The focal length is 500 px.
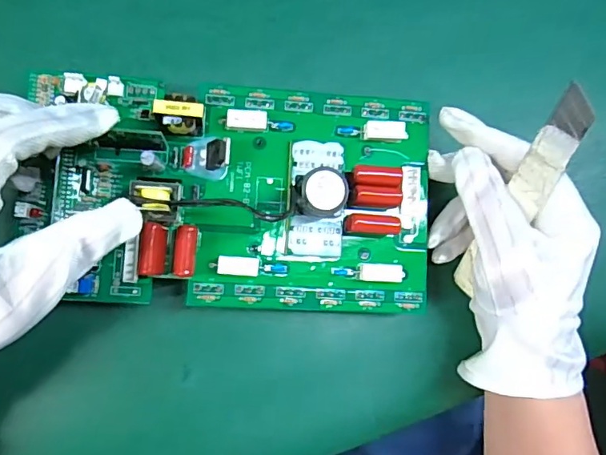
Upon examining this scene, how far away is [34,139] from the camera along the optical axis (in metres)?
0.204

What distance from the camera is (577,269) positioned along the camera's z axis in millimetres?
264

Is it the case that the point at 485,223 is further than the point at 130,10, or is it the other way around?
the point at 130,10

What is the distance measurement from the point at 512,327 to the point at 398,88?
6.56 inches

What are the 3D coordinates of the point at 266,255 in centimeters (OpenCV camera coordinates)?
(-2.0, 1.6, 28.3)

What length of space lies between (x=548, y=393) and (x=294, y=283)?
14.7 cm

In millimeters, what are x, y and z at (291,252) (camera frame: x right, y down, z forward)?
(-6, 14, 283)

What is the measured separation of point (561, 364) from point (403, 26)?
22.8 centimetres

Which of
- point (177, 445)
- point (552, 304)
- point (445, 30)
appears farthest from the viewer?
point (445, 30)

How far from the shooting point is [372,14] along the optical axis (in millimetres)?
338

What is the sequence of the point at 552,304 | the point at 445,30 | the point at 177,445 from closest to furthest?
the point at 552,304
the point at 177,445
the point at 445,30

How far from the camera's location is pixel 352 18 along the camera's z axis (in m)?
0.335

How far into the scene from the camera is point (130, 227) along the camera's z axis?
22.5 centimetres

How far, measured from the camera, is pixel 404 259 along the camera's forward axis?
0.296 m

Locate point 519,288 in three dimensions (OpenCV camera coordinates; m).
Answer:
(0.111, 0.031, 0.265)

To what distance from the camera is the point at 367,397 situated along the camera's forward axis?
1.033 feet

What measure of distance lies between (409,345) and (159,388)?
0.156 m

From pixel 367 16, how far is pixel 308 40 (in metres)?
0.044

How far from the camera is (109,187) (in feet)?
0.900

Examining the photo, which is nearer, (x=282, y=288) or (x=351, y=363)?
(x=282, y=288)

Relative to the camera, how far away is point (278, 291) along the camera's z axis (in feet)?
0.929

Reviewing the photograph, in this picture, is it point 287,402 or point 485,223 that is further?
point 287,402

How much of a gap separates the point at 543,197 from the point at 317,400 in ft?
0.563
